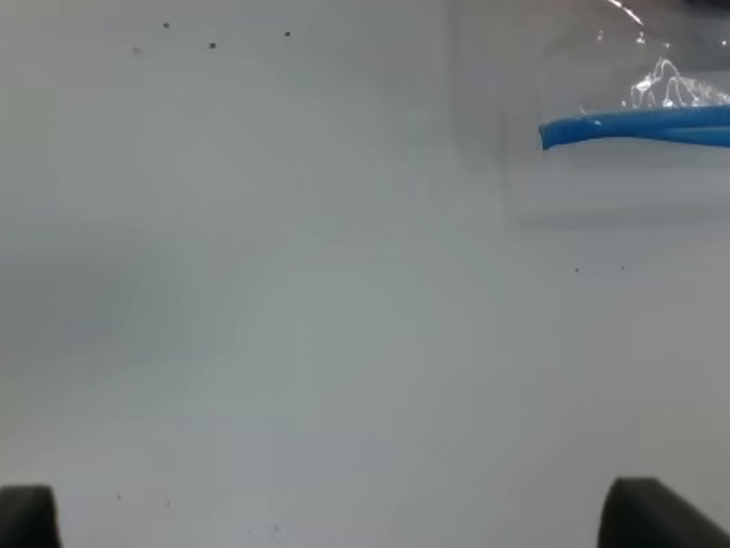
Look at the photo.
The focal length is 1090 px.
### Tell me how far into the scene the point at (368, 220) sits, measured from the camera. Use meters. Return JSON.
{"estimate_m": 0.452}

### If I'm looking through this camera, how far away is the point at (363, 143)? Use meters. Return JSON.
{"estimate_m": 0.476}

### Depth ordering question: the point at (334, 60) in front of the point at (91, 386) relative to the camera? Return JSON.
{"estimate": false}

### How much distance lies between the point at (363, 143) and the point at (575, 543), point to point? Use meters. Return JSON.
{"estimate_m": 0.193}

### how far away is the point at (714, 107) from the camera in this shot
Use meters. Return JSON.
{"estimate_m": 0.496}

